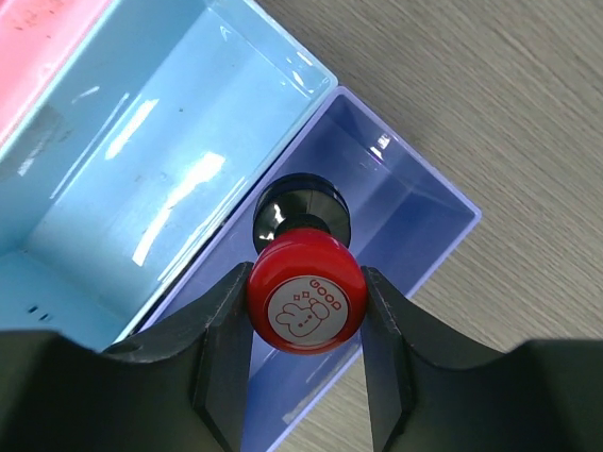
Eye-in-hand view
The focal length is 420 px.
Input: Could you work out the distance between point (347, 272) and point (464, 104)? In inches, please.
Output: Straight line: 5.8 inches.
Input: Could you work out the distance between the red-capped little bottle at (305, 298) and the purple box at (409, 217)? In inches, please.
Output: Straight line: 4.2 inches.
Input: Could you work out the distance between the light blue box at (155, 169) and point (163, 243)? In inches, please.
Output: Straight line: 1.5 inches.
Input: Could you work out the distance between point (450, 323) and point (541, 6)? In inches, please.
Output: Straight line: 7.0 inches.
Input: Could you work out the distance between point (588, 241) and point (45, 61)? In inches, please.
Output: Straight line: 12.0 inches.
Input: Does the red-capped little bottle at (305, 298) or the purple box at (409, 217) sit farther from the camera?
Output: The purple box lies farther out.
